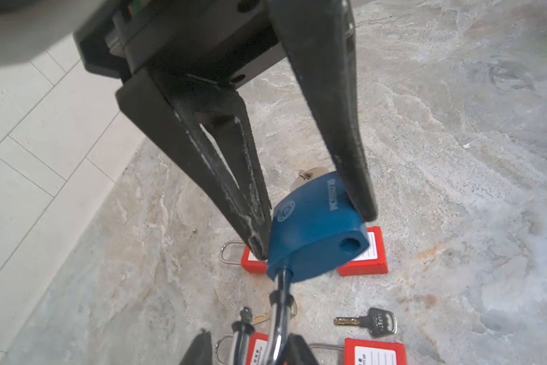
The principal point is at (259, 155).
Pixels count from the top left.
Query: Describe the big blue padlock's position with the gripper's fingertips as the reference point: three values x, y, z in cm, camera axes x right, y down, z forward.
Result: 2.5, -3.2, 0.5
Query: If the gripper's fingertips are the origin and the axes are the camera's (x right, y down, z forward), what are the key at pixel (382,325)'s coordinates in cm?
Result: 12.0, 7.1, 16.7
